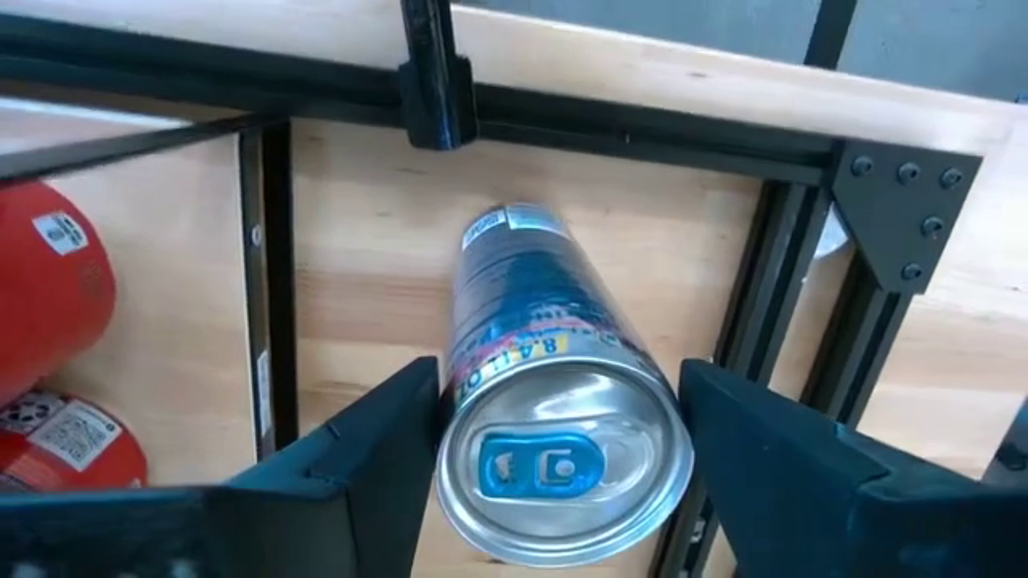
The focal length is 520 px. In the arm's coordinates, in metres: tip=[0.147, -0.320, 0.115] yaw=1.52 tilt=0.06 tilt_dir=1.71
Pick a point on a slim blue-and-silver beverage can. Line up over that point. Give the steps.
Slim blue-and-silver beverage can: at (553, 426)
Spot straight below the gripper: (574, 379)
Offset right in the image ≈ -0.006 m
Offset up in the image ≈ -0.003 m
Image right, in the arm's axes = (cos(yaw), sin(yaw)) = (cos(1.52), sin(1.52)) = (0.051, 0.999)
Image up, in the arm's axes = (-sin(yaw), cos(yaw)) = (-0.999, 0.051)
Move = offset right × image right + offset up × image up = -0.006 × (0.051, 0.999) + (-0.003) × (-0.999, 0.051) = (0.003, -0.006) m
Goal = tip + move = (0.147, -0.320) + (0.003, -0.006) = (0.150, -0.326) m
Length of the move = √(0.003² + (-0.006)²) = 0.007 m
Lined up before the move (within 0.02 m)? 0.007 < 0.02, so yes
